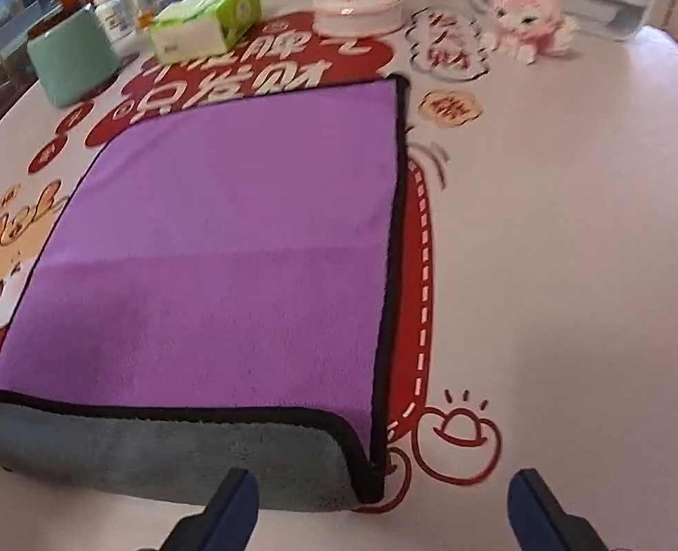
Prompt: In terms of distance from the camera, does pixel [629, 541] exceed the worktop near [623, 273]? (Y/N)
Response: N

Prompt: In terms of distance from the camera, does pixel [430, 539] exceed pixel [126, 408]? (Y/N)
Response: N

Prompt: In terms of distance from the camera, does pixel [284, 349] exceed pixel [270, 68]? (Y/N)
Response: N

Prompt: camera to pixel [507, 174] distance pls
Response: ~277 millimeters

